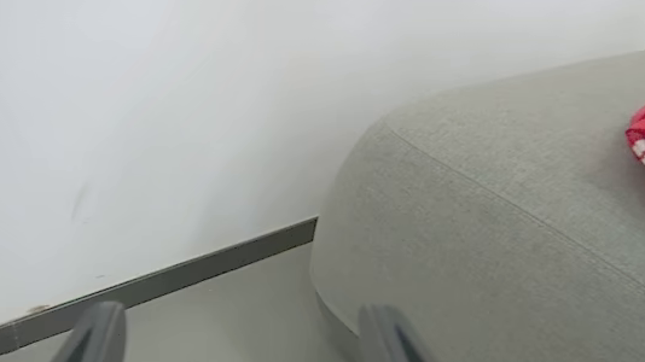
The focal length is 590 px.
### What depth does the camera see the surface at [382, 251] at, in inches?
Seen from the camera, the surface at [382, 251] lies at a depth of 23.7 inches.

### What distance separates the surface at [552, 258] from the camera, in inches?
The z-distance from the camera to the surface at [552, 258] is 18.8 inches.

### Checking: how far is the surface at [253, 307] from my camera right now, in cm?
The depth of the surface at [253, 307] is 84.5 centimetres.

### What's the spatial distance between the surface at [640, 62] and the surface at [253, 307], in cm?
The estimated distance from the surface at [253, 307] to the surface at [640, 62] is 59.2 centimetres.

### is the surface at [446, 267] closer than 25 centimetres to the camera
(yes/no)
no

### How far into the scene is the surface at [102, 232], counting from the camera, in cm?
From the lens, the surface at [102, 232] is about 71.7 centimetres away.

